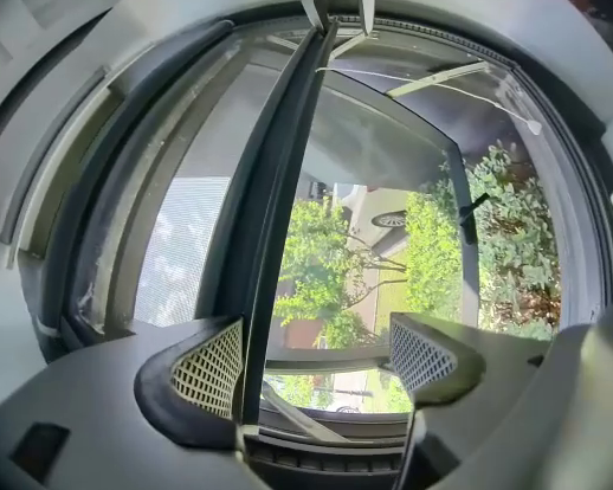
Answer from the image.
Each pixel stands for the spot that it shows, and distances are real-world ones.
straight-line distance the spot at (198, 181) to the spot at (231, 82) - 27.6 cm
the spot at (369, 368) depth from viewpoint - 25.7 cm
camera depth of the spot at (231, 82) - 30.9 cm
the spot at (163, 171) observed depth - 23.7 cm
depth of the spot at (380, 101) - 39.6 cm
